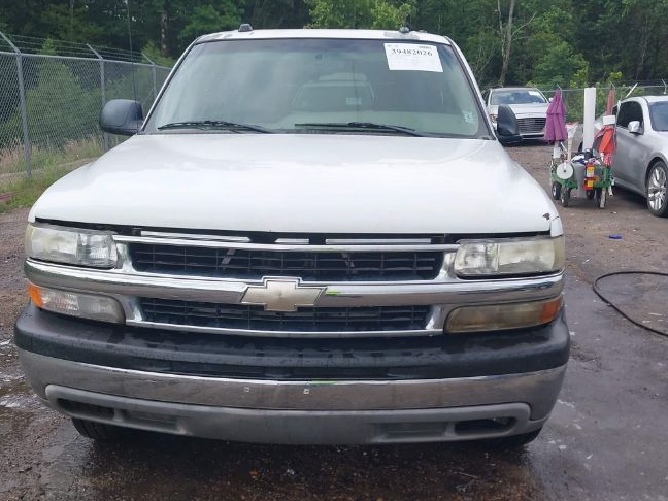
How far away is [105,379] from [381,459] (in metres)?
1.35

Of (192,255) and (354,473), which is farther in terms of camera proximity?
(354,473)

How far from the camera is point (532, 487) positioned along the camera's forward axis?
2.98 meters

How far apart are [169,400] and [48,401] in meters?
0.54

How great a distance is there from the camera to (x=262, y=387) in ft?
7.79

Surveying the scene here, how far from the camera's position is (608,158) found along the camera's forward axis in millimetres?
9682

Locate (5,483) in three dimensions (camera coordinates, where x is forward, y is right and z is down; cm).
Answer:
(292, -139, 99)

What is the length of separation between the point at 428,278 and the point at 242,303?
0.65 m

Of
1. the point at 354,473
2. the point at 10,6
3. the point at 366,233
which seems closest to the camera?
the point at 366,233

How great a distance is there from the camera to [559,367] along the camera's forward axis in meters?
2.57

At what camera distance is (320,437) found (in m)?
2.45

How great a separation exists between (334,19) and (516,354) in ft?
110

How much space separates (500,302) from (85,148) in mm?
14197

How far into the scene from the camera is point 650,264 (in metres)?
6.88

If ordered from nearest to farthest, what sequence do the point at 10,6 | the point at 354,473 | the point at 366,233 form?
the point at 366,233, the point at 354,473, the point at 10,6

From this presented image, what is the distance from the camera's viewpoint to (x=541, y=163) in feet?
52.2

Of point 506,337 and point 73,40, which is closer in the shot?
point 506,337

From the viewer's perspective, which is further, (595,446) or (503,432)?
(595,446)

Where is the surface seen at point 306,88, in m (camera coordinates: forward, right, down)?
(3.95, -0.15, -0.91)

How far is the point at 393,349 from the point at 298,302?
14.8 inches

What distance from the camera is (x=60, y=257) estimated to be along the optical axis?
8.54ft

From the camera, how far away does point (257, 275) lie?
2.45 meters

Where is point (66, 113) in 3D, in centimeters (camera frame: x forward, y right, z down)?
(1444, -553, -282)
